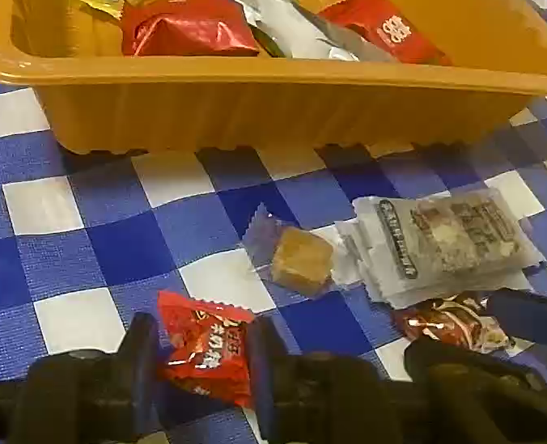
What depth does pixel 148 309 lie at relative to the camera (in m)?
0.21

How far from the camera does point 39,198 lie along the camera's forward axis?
0.734 feet

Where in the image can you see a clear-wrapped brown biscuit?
(301, 259)

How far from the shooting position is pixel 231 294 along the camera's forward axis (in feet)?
0.72

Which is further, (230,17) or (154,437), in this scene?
(230,17)

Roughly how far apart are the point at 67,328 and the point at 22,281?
0.03m

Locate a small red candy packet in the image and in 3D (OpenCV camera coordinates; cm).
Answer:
[206,346], at (-1.7, 3.3, 15.9)

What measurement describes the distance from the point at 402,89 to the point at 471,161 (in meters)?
0.08

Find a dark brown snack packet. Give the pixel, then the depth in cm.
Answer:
(453,322), 21.9 cm

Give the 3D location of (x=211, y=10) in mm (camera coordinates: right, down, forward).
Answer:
(-29, -102, 277)

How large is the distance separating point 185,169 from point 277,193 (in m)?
0.04

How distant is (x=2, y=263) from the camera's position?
20.1cm

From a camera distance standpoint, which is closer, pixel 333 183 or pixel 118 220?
pixel 118 220

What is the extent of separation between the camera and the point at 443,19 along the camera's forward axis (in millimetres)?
344

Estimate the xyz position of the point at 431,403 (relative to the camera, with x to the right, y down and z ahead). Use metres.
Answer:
(0.026, 0.030, 0.094)

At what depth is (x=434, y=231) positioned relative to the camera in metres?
0.23

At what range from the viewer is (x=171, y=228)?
0.757ft

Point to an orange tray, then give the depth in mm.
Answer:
(271, 107), 235 mm

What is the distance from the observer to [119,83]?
0.644ft

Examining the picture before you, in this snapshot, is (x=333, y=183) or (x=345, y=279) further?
(x=333, y=183)

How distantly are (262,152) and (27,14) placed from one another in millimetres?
118
